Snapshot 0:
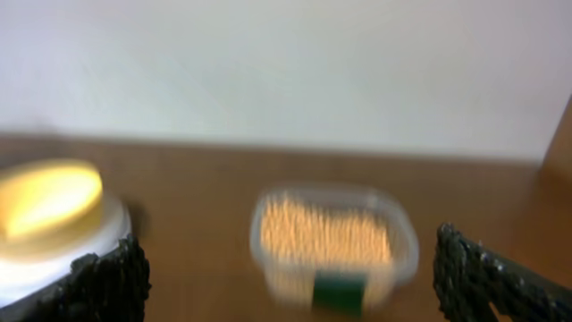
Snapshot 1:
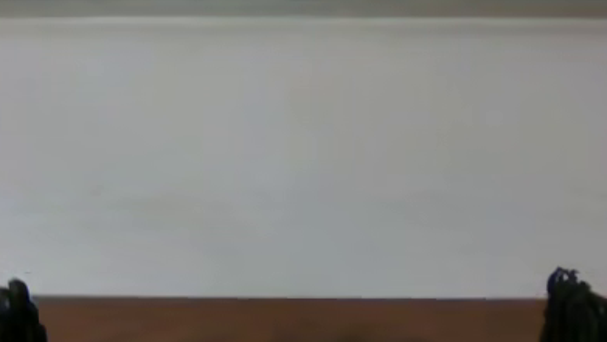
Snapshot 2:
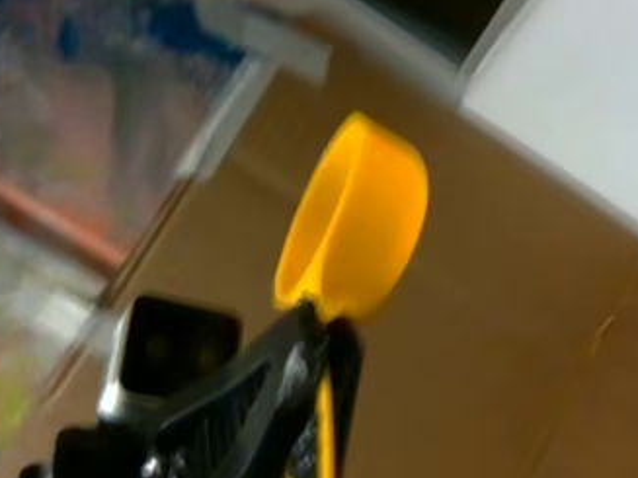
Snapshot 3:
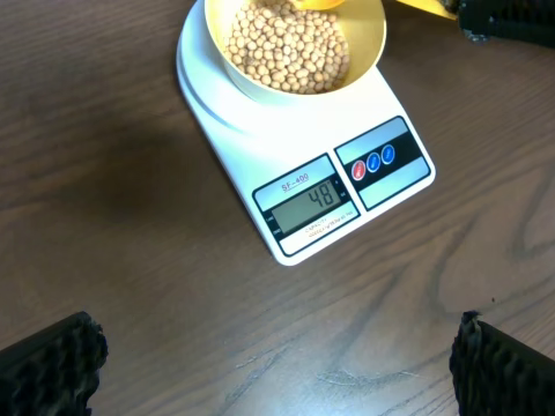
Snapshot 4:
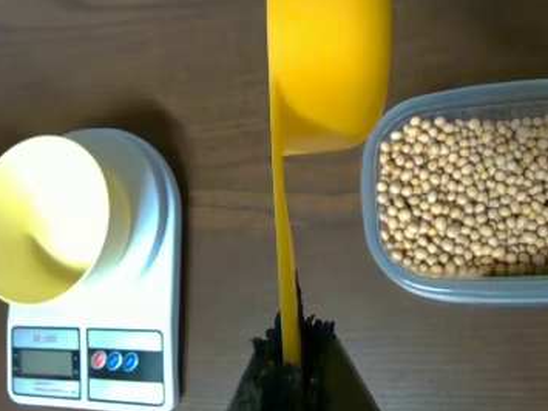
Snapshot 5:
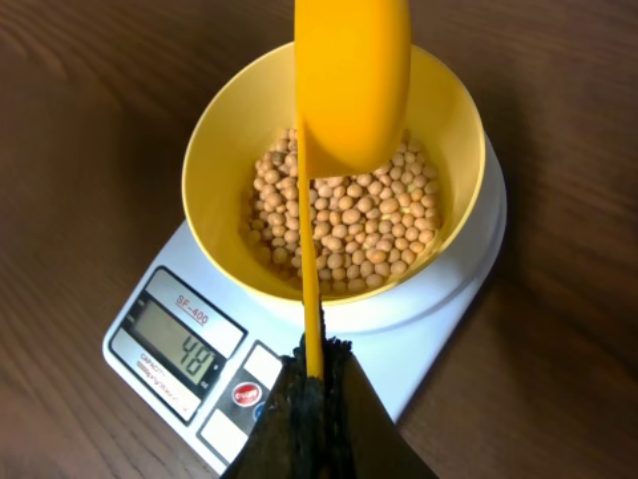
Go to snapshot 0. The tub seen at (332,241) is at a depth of 30.0 cm.
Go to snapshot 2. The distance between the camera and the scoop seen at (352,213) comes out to 17.3 cm.
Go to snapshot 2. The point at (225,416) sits 17.0 cm from the camera.
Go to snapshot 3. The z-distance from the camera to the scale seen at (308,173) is 28.2 cm.
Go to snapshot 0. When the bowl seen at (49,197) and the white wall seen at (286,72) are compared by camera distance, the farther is the white wall.
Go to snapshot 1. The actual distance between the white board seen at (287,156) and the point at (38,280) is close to 36.9 cm.
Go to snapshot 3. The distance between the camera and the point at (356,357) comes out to 28.0 cm.
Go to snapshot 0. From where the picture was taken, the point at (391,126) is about 61.6 cm away.
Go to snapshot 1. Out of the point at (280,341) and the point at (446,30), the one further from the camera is the point at (280,341).
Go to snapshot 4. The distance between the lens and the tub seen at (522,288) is 26.2 cm.
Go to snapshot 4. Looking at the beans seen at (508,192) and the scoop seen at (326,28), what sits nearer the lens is the scoop.
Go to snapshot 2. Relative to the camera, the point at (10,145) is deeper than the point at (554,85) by 17.7 cm.
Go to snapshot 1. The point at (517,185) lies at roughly 61.3 cm from the camera.
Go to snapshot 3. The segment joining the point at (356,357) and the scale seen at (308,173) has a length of 14.3 cm.
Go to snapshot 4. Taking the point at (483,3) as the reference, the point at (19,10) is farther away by 14.4 cm.
